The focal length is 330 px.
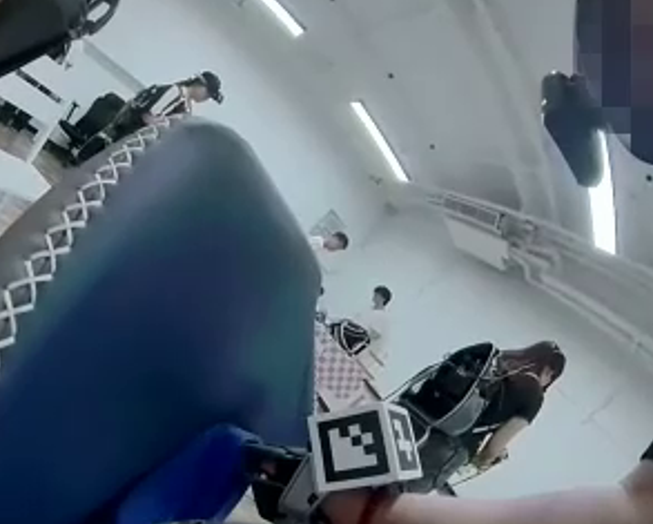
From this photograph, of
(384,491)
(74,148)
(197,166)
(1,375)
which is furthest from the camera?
(74,148)

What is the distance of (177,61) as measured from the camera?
167.27 inches

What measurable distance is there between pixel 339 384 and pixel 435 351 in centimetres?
147.9

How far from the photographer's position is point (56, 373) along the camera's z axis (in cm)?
8.0

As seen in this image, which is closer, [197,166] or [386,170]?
[197,166]

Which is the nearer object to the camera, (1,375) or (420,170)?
(1,375)

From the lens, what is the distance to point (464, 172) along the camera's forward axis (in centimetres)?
472.7

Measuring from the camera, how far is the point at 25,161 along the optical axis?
3.567 ft

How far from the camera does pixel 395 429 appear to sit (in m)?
0.264

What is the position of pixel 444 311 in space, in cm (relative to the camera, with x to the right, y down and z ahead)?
(151.7, 57.1, 449.6)

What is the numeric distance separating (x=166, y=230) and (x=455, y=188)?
213.08 inches

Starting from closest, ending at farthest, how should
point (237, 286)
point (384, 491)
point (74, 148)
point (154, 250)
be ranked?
point (154, 250), point (237, 286), point (384, 491), point (74, 148)

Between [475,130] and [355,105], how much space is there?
4.517ft

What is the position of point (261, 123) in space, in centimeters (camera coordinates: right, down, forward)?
(-84.6, -207.5, 505.6)

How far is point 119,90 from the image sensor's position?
405.4 cm

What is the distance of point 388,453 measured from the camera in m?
0.241

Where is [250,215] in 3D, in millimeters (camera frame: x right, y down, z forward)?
(-44, -29, 206)

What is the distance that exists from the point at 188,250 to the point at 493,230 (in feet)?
14.668

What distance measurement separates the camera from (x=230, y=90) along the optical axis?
470.9 centimetres

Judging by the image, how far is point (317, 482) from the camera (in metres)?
0.233

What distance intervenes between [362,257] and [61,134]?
4965mm

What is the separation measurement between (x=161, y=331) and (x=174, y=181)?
0.228 feet

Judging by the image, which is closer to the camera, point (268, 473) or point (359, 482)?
point (359, 482)
